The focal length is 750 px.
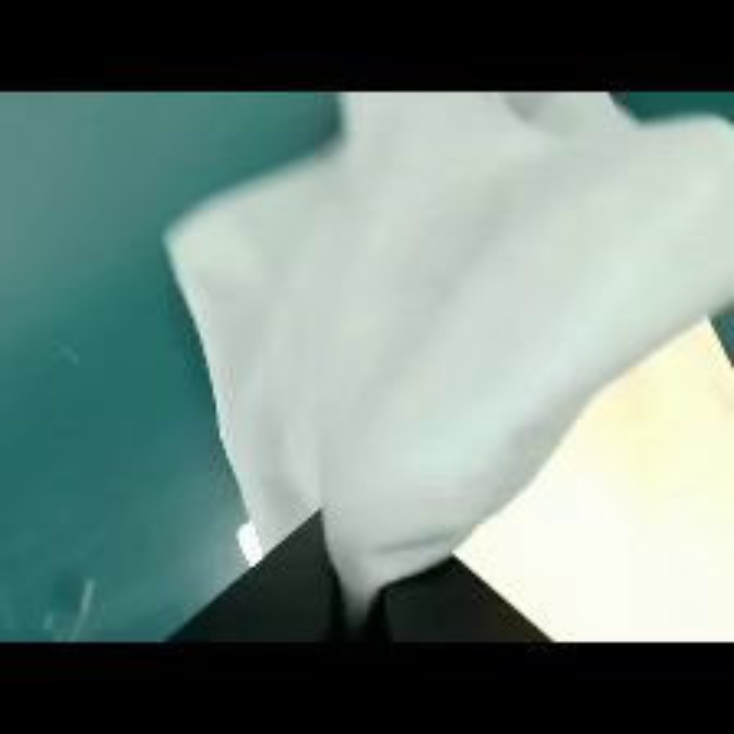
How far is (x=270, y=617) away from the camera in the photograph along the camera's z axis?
110 mm

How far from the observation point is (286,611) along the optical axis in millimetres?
112

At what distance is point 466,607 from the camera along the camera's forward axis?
4.43 inches

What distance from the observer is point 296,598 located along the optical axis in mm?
116

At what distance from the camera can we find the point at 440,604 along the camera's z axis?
114 millimetres
